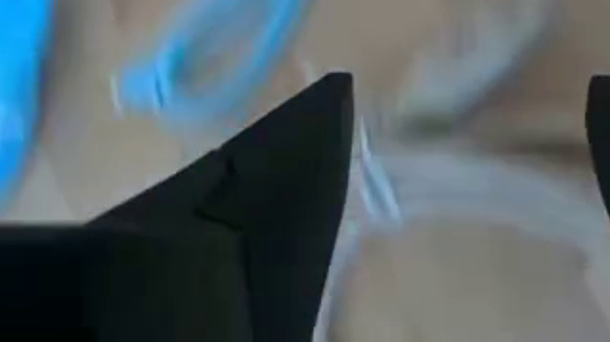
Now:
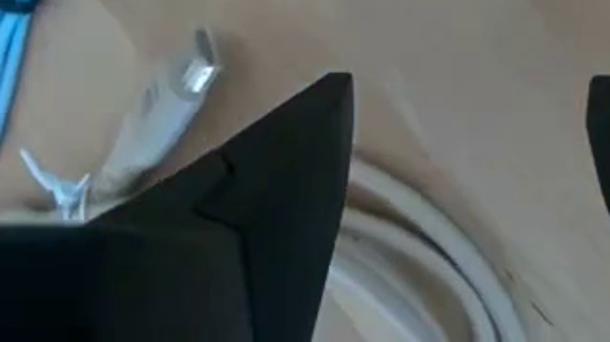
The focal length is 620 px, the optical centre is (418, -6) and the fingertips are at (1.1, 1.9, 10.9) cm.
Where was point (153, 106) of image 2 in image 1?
[470, 51]
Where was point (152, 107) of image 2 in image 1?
[467, 52]
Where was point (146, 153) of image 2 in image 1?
[448, 99]
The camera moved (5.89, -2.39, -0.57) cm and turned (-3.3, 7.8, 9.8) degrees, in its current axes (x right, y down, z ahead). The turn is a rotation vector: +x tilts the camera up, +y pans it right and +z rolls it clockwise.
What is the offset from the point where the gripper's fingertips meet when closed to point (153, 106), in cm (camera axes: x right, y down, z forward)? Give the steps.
Same point in image 1: (470, 51)
Lens distortion: small
With the camera's turn undone = (470, 51) rotated by (3.3, -7.8, -9.8) degrees = (392, 13)
Shift in x = 392 - 153 = 239 px
Pixels from centre = 392 - 418 = -26 px
Depth = (focal length × move right - pixels from centre × move ahead) / shift = (620 × 5.89 - (-26) × (-0.57)) / 239 = (3651.8 - 14.82) / 239 = 3636.98 / 239 = 15.2 cm
Right of the camera = (x - centre x) × depth / focal length = (153 - 418) × 15.2 / 620 = -6.5 cm
Down from the camera = (y - centre y) × depth / focal length = (106 - (-6)) × 15.2 / 620 = 2.7 cm
From the fingertips = (right, down, depth) - fingertips = (-6.5, 2.7, 15.2) - (1.1, 1.9, 10.9) = (-7.6, 0.8, 4.3) cm
Would closing now pinch that exact spot? no
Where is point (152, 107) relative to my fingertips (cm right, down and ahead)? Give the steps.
Same point in image 1: (467, 52)
Lens distortion: small
With the camera's turn undone = (467, 52) rotated by (3.3, -7.8, -9.8) degrees = (389, 14)
Shift in x = 389 - 152 = 237 px
Pixels from centre = 389 - 418 = -29 px
Depth = (focal length × move right - pixels from centre × move ahead) / shift = (620 × 5.89 - (-29) × (-0.57)) / 237 = (3651.8 - 16.53) / 237 = 3635.27 / 237 = 15.3 cm
Right of the camera = (x - centre x) × depth / focal length = (152 - 418) × 15.3 / 620 = -6.6 cm
Down from the camera = (y - centre y) × depth / focal length = (107 - (-6)) × 15.3 / 620 = 2.8 cm
From the fingertips = (right, down, depth) - fingertips = (-6.6, 2.8, 15.3) - (1.1, 1.9, 10.9) = (-7.7, 0.9, 4.4) cm
Would closing now pinch that exact spot? no
